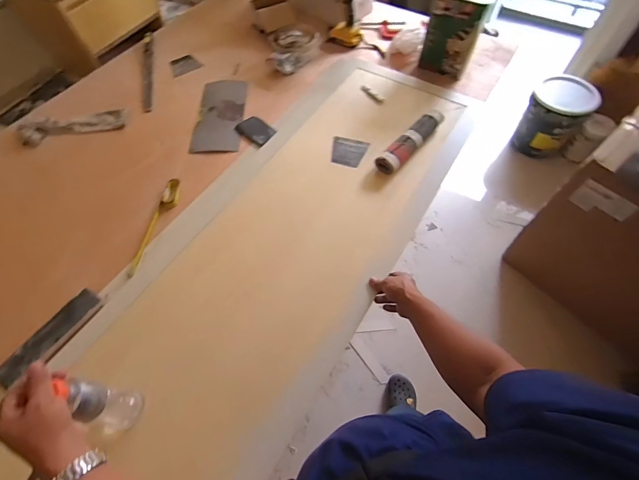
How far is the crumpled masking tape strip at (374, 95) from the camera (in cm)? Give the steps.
Edge pixels: (361, 86), (383, 103)
Real size ≈ 8.6 cm
Size in the image = sqrt((383 - 361)^2 + (103 - 86)^2) = 28 px
Focal length ≈ 340 px
Distance from the camera = focal length * real size / size in the image = 340 * 8.6 / 28 = 104.4 cm
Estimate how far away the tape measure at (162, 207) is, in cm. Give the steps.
Edge pixels: (177, 178), (131, 277)
Real size ≈ 26.9 cm
Size in the image = sqrt((177 - 131)^2 + (277 - 178)^2) = 109 px
Distance from the camera = focal length * real size / size in the image = 340 * 26.9 / 109 = 83.9 cm
